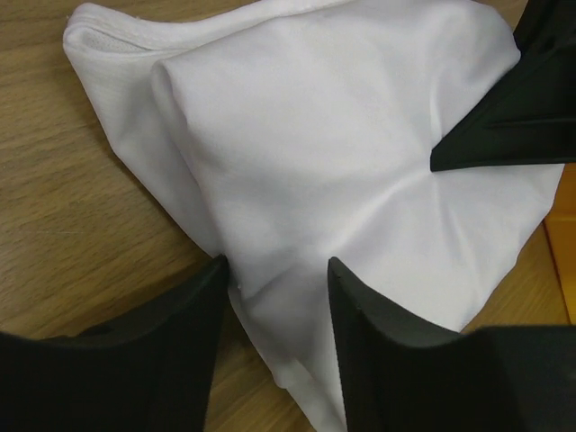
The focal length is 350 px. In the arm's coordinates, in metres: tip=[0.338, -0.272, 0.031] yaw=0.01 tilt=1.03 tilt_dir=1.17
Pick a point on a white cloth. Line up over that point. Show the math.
White cloth: pixel (281, 123)
Spot straight below the gripper: (275, 264)
Offset right in the picture ≈ -0.005 m
Offset up in the picture ≈ 0.056 m
Picture right, in the arm's axes = (cos(yaw), sin(yaw)) = (cos(0.01), sin(0.01)) = (1.000, 0.010)
Picture up, in the arm's axes = (-sin(yaw), cos(yaw)) = (-0.010, 1.000)
Move = offset right · picture right + offset up · picture up = -0.005 · (1.000, 0.010) + 0.056 · (-0.010, 1.000) = (-0.006, 0.056) m
Target = tip + move = (0.338, -0.272) + (-0.006, 0.056) = (0.332, -0.216) m
Length of the move = √((-0.006)² + 0.056²) = 0.056 m
Already lined up (within 0.02 m)? 0.056 ≥ 0.02, so no
